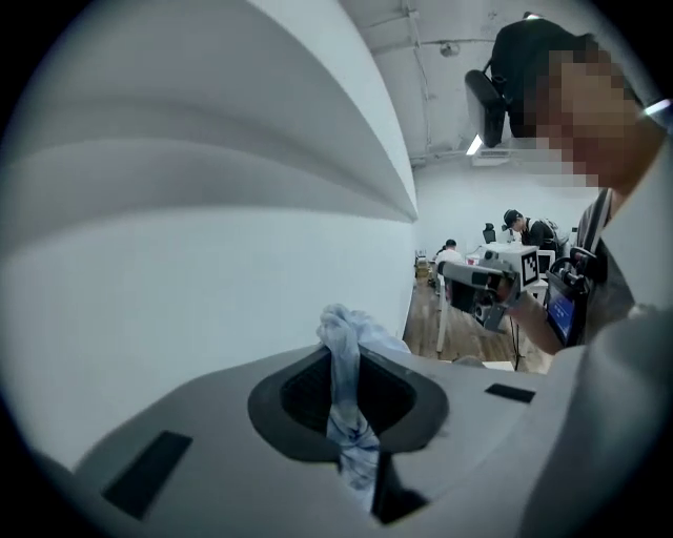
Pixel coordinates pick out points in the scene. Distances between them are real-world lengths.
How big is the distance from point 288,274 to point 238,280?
0.254ft

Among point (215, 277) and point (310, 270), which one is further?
point (310, 270)

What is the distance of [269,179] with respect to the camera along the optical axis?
18.1 centimetres

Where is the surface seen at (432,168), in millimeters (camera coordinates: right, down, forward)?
(2551, -2670, 3520)

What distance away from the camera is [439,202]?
3.634m

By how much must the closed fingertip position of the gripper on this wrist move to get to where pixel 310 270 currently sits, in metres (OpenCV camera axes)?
(-0.055, -0.047, 0.157)

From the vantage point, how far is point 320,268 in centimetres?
29.0

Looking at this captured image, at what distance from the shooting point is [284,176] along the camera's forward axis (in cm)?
20.2

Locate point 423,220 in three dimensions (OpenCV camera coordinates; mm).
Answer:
(2291, -1270, 3900)

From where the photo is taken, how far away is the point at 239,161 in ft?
0.462

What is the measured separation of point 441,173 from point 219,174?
16.460 feet

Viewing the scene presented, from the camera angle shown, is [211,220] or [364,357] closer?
[364,357]

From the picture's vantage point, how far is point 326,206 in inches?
11.83

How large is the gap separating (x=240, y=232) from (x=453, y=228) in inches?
182.57

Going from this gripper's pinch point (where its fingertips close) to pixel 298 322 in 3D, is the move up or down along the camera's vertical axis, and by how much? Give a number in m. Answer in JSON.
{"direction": "down", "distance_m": 0.034}

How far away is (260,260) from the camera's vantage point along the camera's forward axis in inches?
7.02

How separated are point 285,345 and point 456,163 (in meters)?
5.251

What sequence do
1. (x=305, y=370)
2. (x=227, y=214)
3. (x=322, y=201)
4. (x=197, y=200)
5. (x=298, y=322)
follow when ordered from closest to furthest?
(x=305, y=370) < (x=197, y=200) < (x=227, y=214) < (x=298, y=322) < (x=322, y=201)

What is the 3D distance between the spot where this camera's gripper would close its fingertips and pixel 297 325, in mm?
152

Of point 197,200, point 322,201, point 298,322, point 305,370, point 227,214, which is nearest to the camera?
point 305,370

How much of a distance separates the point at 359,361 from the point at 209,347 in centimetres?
14.5

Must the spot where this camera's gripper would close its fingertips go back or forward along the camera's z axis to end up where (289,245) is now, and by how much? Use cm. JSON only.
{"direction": "forward", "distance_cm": 11.2}

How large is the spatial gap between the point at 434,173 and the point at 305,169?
484.0 centimetres

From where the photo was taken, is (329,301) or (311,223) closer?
(311,223)

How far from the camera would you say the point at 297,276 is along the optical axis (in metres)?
0.237

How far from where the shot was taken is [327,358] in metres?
0.086

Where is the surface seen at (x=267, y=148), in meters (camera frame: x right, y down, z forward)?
(-0.093, -0.156, 0.170)
